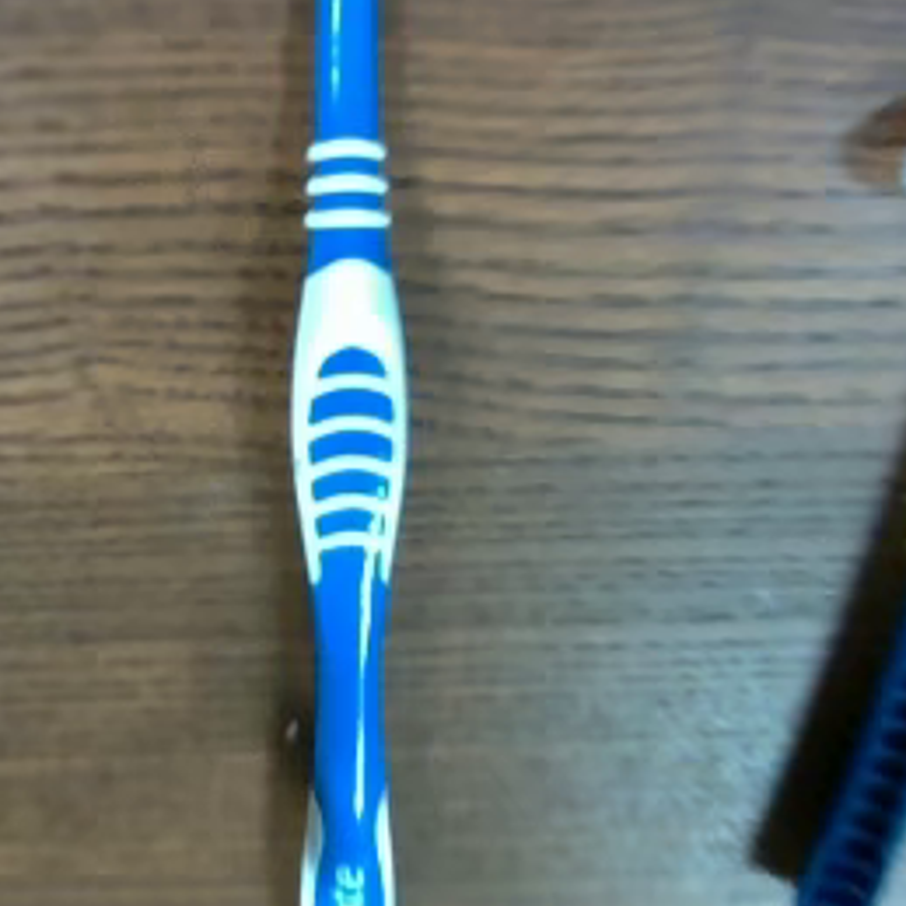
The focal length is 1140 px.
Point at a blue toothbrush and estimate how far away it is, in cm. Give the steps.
Location: (348, 358)
Opposite edges: (299, 510), (397, 510)
Size in pixels = 397 − 299 = 98 px
True size ≈ 1.1 cm
Depth = focal length × true size / size in pixels = 1140 × 1.1 / 98 = 12.8 cm
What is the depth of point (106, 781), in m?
0.160
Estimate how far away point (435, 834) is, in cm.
16.7
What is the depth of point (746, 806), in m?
0.169
